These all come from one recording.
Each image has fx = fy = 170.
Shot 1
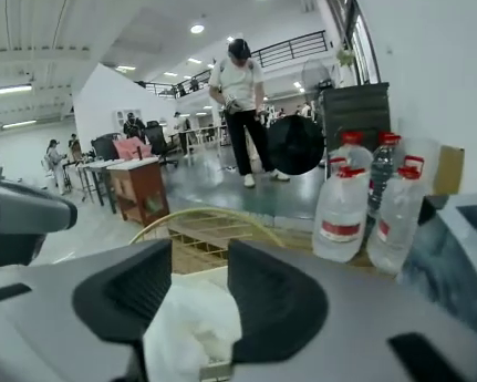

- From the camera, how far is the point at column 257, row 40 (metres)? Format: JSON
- {"value_m": 4.78}
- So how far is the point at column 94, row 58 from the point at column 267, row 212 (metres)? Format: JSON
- {"value_m": 3.54}
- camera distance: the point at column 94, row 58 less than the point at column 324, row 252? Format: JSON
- {"value": false}
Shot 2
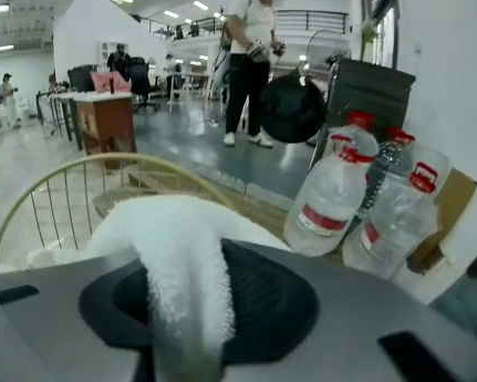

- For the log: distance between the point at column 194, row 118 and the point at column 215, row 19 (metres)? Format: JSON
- {"value_m": 5.85}
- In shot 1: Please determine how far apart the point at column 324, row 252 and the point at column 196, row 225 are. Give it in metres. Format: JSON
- {"value_m": 1.01}
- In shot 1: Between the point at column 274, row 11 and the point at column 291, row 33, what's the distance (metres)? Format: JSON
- {"value_m": 1.00}
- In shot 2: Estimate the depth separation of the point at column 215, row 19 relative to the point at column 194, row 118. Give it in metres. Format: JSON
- {"value_m": 1.96}
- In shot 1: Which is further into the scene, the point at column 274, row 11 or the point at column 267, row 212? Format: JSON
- {"value": "point at column 274, row 11"}
